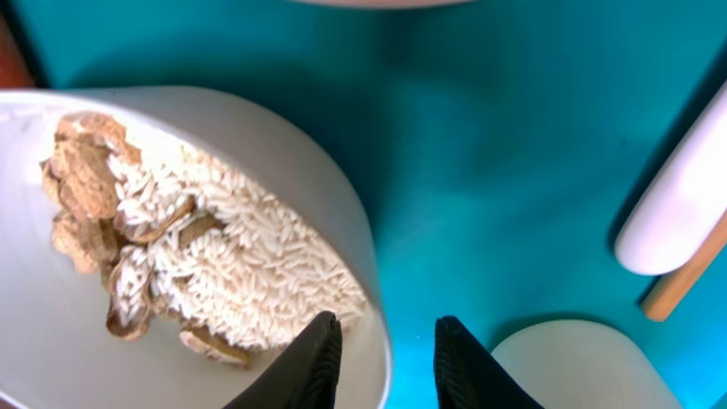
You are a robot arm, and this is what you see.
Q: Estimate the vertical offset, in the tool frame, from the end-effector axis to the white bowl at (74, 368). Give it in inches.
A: down: 1.0 inches
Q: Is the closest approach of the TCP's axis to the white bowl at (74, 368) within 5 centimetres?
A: no
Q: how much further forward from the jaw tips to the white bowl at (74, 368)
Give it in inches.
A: 0.4 inches
